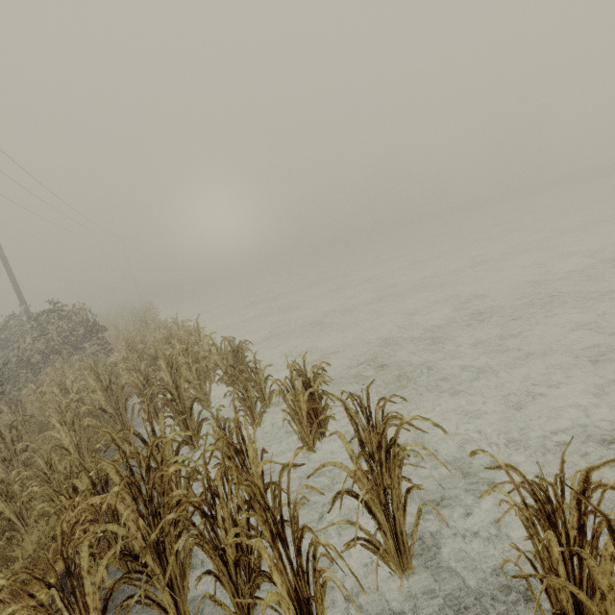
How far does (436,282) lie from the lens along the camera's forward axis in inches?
522

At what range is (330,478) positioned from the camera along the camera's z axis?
4332 mm

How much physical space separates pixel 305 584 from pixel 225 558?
97 cm

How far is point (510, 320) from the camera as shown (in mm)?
7641

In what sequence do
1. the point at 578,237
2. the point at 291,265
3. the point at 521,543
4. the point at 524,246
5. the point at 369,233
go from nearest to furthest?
the point at 521,543
the point at 578,237
the point at 524,246
the point at 291,265
the point at 369,233

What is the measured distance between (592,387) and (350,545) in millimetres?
4428

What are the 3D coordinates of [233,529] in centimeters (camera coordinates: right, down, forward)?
(-60, 179, 247)

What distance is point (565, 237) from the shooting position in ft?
48.2

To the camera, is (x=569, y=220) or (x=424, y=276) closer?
(x=424, y=276)

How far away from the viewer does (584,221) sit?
56.5ft

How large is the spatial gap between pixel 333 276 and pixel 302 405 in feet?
65.6

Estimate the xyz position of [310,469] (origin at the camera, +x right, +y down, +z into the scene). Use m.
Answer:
(0.05, 2.42, 4.60)

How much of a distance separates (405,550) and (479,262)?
14620 mm

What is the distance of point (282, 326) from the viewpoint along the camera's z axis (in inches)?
534

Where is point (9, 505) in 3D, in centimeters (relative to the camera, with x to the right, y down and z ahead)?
(-406, 270, 418)

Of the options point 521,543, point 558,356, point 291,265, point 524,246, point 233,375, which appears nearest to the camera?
point 521,543

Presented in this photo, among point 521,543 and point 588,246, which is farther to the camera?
point 588,246

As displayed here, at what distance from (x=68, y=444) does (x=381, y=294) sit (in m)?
11.9

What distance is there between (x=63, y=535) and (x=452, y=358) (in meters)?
6.58

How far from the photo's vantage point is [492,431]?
4336 millimetres

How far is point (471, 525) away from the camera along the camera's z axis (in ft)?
10.5

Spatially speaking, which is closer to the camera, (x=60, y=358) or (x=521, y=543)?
(x=521, y=543)

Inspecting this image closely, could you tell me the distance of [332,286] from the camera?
19.7 metres
